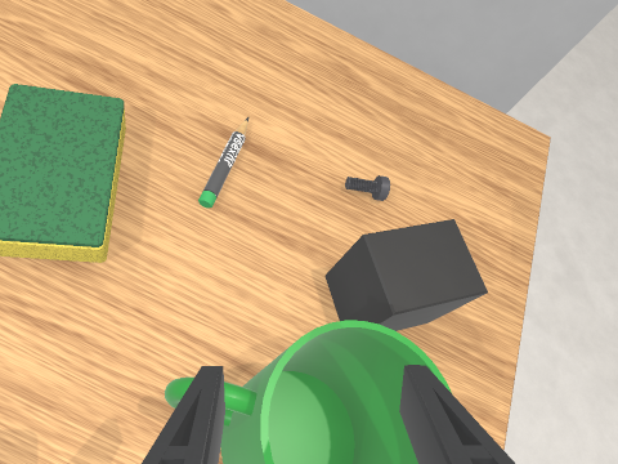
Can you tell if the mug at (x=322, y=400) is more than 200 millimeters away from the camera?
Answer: Yes
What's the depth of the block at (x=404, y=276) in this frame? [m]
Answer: Its depth is about 0.267 meters.
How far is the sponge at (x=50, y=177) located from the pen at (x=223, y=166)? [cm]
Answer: It's about 11.3 centimeters.
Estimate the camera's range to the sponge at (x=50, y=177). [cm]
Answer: Its depth is about 27.1 centimeters.
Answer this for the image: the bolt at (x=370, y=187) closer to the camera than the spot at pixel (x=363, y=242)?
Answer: No
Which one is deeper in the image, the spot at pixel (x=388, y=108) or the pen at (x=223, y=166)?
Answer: The spot at pixel (x=388, y=108) is further away.
